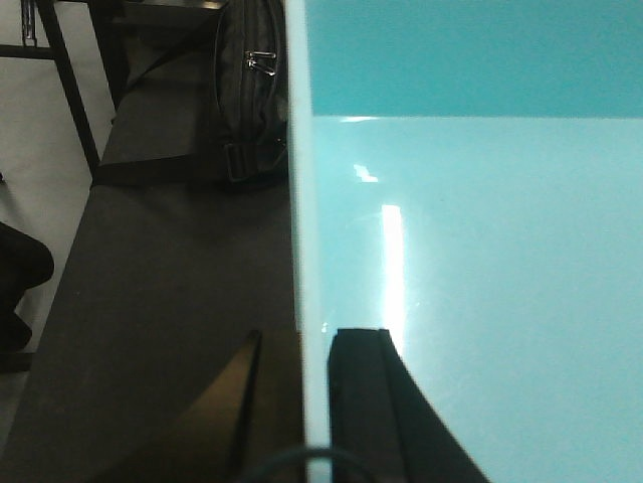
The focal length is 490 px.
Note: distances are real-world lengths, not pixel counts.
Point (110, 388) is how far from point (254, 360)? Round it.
About 19in apart.
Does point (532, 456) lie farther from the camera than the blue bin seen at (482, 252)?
No
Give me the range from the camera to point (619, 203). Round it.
I'd estimate 9in.
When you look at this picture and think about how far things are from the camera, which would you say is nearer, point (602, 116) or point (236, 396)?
Pretty sure it's point (236, 396).
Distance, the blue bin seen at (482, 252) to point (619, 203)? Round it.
Straight line: 3in.
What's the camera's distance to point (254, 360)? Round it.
Close to 4in.
